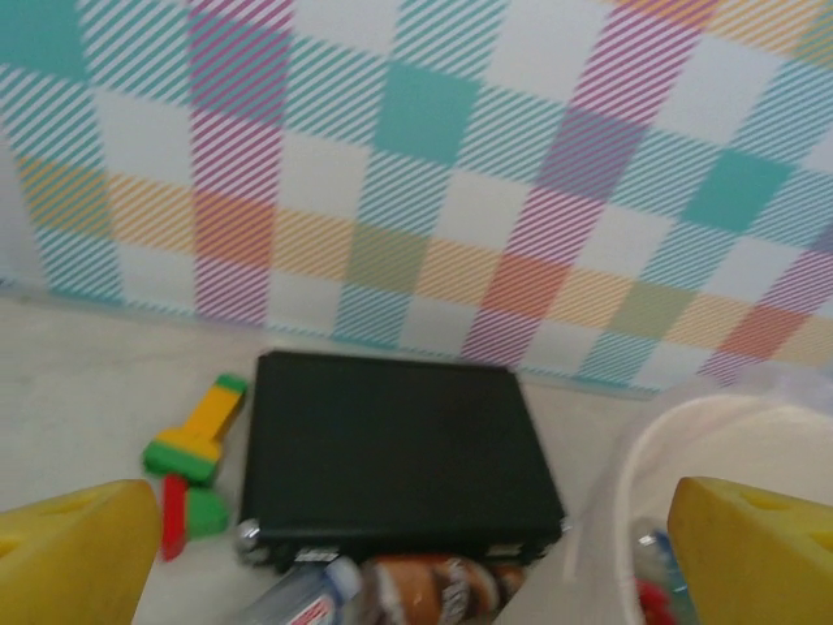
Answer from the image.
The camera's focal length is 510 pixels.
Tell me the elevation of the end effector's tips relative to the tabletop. The fingertips are 38.8 cm off the tabletop.
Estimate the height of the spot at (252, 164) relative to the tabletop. Measured up from the tabletop, the spot at (252, 164) is at 20.9 cm.
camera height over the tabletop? The camera is 47.3 cm above the tabletop.
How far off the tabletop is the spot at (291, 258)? Relative to the tabletop, the height of the spot at (291, 258) is 10.0 cm.
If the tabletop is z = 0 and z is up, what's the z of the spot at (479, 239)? The spot at (479, 239) is 17.7 cm above the tabletop.
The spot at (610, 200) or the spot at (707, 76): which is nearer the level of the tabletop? Of the spot at (610, 200) and the spot at (707, 76), the spot at (610, 200) is lower.
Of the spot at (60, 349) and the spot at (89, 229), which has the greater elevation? Of the spot at (60, 349) and the spot at (89, 229), the spot at (89, 229) is higher.
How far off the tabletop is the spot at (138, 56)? The spot at (138, 56) is 28.9 cm above the tabletop.
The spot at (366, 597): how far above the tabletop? The spot at (366, 597) is 3.7 cm above the tabletop.
